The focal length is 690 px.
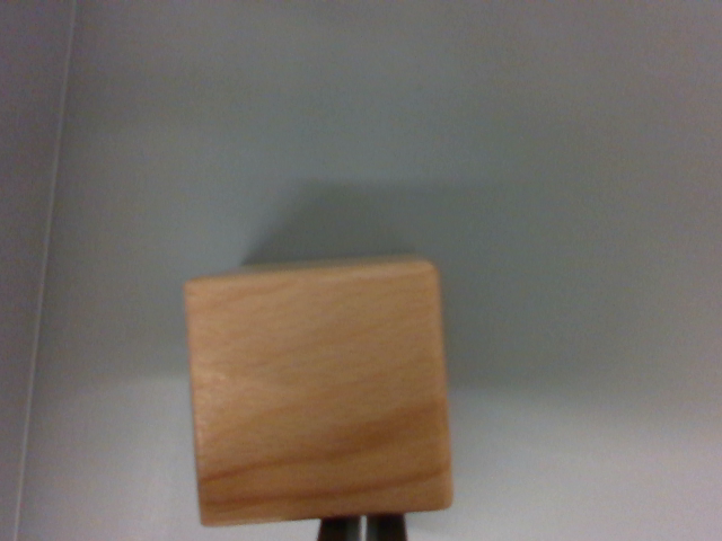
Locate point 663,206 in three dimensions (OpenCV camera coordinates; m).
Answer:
(0.068, -0.016, 0.159)

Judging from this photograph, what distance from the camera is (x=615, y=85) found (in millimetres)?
157

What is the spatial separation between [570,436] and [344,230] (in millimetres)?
71

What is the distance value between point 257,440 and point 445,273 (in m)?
0.063

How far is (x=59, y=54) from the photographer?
157mm

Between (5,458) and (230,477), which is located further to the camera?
(5,458)

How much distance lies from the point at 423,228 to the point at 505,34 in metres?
0.047

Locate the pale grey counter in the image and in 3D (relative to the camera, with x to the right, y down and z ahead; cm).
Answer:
[564,169], at (4.5, -2.5, 15.8)

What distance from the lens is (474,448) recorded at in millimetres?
162

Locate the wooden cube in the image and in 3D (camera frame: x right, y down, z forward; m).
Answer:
(319, 391), at (-0.008, 0.019, 0.117)

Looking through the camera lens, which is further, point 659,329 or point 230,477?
point 659,329

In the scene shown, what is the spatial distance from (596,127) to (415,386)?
79mm

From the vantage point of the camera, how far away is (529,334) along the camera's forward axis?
0.161 meters

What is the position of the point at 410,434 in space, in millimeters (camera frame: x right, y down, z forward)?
(8, 27, 117)

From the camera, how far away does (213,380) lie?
11.7cm

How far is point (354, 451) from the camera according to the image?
118mm

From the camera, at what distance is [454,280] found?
160 mm

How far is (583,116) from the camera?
157 mm
